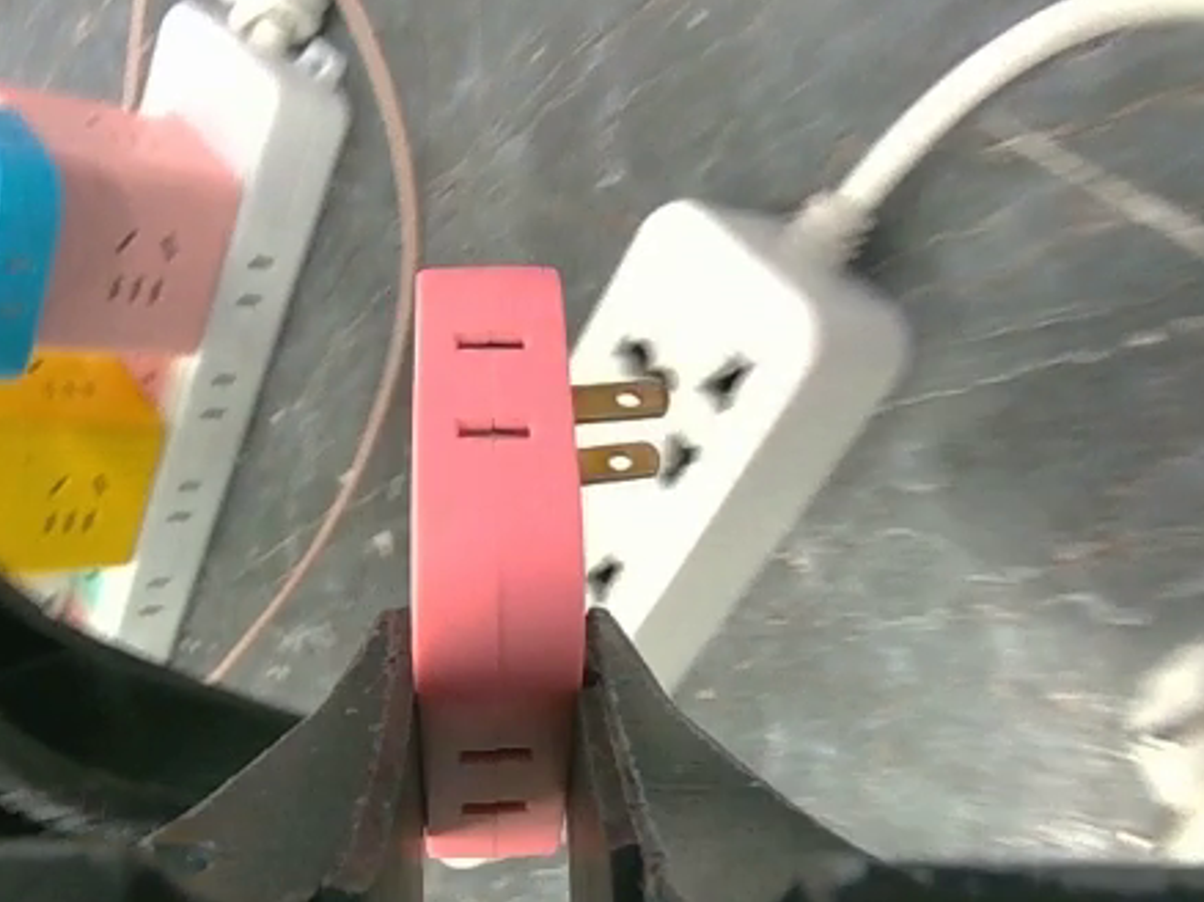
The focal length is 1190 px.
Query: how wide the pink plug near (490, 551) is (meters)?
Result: About 0.017 meters across.
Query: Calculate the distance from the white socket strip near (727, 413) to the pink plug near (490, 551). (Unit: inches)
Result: The distance is about 4.5 inches.
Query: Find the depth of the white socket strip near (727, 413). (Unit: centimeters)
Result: 22.0 centimeters, roughly.
